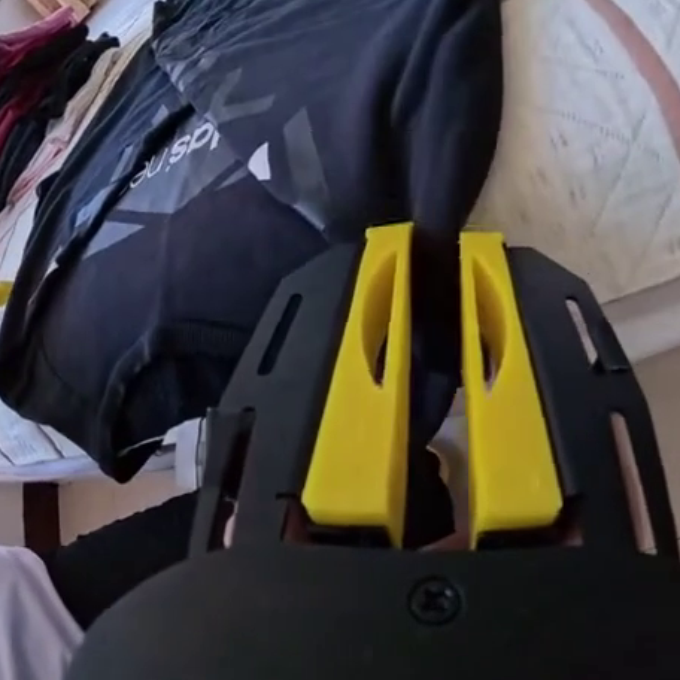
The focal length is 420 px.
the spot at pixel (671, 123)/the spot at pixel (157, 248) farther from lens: The spot at pixel (157, 248)
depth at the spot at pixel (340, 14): 24.4 cm
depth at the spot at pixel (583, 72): 14.0 cm
